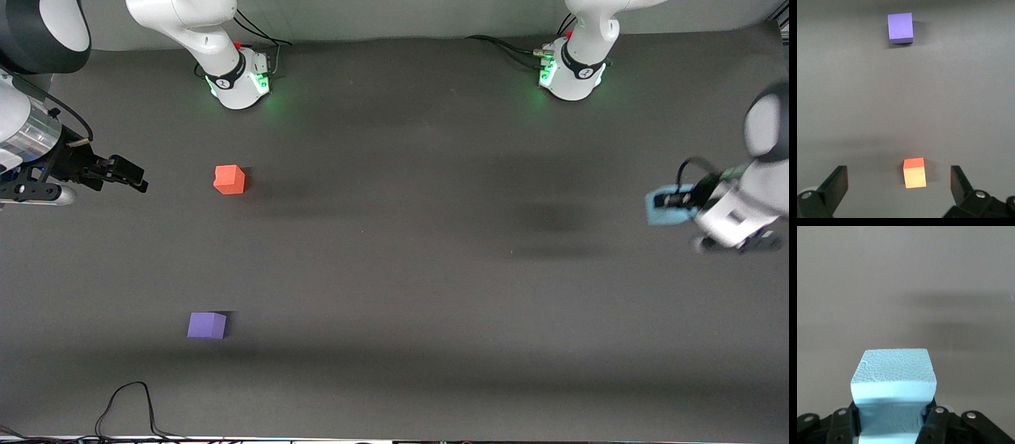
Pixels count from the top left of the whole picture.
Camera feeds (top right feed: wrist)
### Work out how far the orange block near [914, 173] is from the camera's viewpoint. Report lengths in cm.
51.1 cm

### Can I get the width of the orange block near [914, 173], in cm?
6.5 cm

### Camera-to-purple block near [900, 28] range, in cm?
44.4 cm

